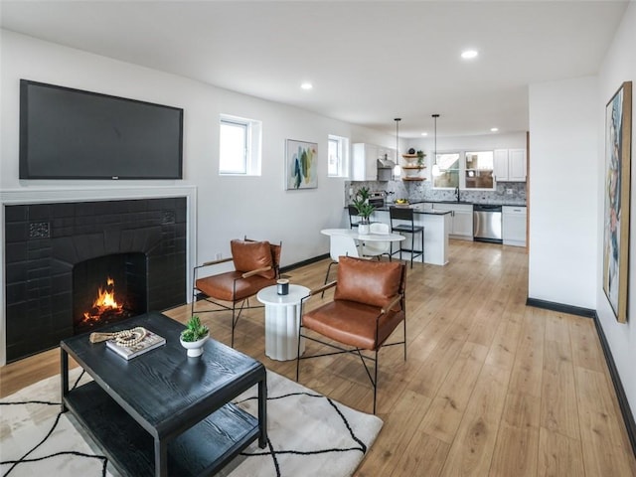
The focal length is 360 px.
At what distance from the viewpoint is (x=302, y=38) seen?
286 cm

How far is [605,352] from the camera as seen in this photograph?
9.70 feet

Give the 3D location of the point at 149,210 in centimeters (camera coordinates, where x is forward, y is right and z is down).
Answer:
(371, -174, -29)

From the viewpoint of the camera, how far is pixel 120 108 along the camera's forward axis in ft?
11.0

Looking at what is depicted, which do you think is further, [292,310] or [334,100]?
[334,100]

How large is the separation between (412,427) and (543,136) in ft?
11.2

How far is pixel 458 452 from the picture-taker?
191 cm

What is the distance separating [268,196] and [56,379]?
325cm

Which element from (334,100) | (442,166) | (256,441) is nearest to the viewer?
(256,441)

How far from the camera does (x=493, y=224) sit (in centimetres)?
823

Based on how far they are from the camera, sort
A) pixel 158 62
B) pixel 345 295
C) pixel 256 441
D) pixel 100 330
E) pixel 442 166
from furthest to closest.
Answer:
pixel 442 166, pixel 158 62, pixel 345 295, pixel 100 330, pixel 256 441

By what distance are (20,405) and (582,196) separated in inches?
199

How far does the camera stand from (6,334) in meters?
2.82

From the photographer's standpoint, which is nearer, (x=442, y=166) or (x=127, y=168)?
(x=127, y=168)

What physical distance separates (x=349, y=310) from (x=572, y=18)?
8.50 ft

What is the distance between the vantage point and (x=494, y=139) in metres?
8.56

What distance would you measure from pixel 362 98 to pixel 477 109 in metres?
1.98

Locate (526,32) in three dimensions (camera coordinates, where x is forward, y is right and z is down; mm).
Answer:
(2742, 1588, -1573)

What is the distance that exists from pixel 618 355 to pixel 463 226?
6.37 metres

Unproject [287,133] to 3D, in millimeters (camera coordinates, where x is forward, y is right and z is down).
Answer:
(5395, -455, -1574)

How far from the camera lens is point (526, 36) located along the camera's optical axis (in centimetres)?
281

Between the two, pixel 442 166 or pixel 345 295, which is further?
pixel 442 166

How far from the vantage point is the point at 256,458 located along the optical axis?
6.14 feet
